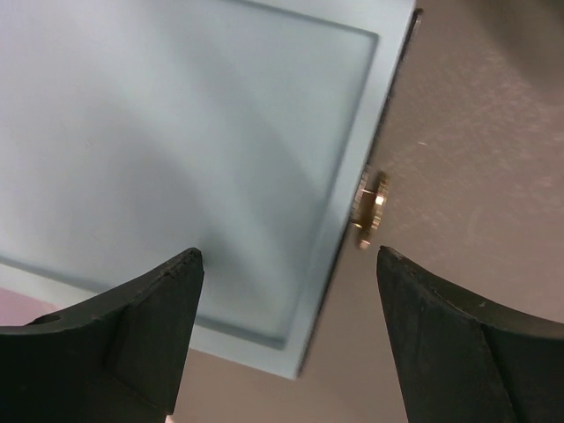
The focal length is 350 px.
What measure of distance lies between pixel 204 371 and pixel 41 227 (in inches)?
6.08

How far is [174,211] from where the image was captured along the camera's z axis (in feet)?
0.495

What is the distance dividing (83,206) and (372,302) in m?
0.174

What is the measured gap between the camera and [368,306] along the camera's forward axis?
0.224m

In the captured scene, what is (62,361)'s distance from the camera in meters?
0.059

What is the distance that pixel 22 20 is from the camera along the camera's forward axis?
0.144 meters

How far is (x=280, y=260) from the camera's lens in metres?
0.146

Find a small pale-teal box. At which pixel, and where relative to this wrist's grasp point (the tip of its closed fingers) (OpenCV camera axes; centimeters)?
(176,132), offset (-4.7, -5.2, -0.6)

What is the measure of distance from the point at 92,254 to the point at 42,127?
0.061m

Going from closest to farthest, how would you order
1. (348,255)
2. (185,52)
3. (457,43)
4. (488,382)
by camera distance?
(488,382) → (185,52) → (457,43) → (348,255)

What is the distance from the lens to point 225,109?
13.9cm

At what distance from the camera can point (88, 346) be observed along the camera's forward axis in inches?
2.63

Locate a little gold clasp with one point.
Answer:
(370, 210)

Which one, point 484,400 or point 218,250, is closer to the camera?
point 484,400

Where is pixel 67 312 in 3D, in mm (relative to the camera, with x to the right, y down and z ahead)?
(-52, 24, 81)

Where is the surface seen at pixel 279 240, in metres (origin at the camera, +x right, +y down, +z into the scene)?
(-0.003, 0.012, 0.145)

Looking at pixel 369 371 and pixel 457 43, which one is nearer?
pixel 457 43

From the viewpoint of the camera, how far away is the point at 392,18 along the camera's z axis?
0.120 metres

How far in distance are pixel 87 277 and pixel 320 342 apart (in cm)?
15.0
